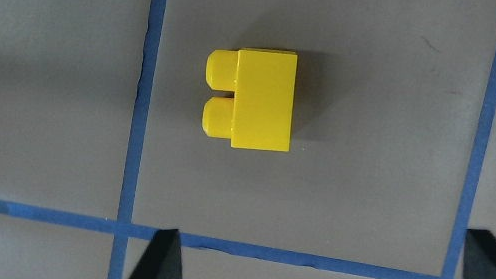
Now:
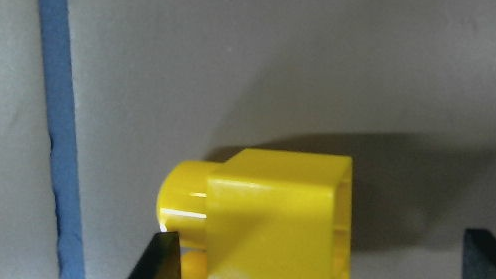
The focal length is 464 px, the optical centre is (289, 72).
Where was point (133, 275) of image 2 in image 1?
on the gripper
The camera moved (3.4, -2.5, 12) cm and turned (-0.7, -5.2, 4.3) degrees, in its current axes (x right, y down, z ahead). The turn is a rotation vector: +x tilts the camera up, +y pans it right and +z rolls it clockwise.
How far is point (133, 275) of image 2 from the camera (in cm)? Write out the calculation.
Match in image 1: it moves with the camera, so can't triangulate
Estimated depth ≈ 11.8 cm
